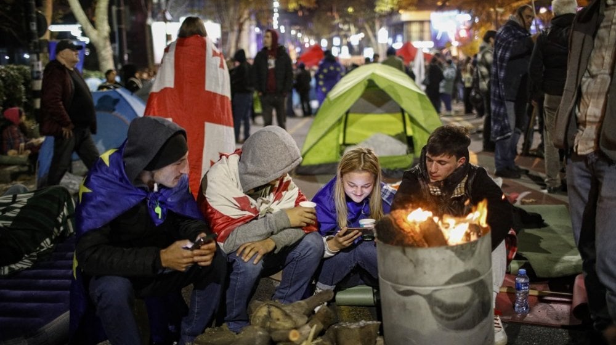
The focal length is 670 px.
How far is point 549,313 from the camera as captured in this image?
4242mm

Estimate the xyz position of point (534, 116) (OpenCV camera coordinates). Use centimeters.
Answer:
(343, -85, 1010)

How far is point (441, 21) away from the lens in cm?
4097

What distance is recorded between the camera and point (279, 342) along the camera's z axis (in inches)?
142

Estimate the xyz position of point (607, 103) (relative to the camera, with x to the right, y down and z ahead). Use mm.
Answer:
(1586, -363, 3525)

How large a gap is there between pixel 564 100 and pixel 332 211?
1.57m

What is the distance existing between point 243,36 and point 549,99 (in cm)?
4292

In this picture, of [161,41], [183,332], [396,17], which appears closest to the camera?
[183,332]

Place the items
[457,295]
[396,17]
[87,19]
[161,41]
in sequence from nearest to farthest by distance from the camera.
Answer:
1. [457,295]
2. [87,19]
3. [161,41]
4. [396,17]

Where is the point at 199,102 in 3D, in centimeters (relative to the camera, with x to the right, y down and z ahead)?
(-102, -65, 622)

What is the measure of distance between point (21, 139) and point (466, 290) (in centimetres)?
979

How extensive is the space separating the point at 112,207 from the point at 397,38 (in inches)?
2859

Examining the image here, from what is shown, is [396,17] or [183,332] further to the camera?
[396,17]

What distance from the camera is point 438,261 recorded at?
120 inches

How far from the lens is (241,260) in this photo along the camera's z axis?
3.83 meters

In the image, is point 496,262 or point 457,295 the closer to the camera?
point 457,295

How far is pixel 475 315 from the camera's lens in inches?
125

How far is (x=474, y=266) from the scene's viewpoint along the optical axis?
311cm

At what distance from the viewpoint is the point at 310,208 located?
4.02 meters

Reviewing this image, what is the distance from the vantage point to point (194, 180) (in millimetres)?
6164

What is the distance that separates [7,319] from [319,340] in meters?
1.88

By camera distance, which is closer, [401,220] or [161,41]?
[401,220]

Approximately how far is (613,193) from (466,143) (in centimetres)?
90
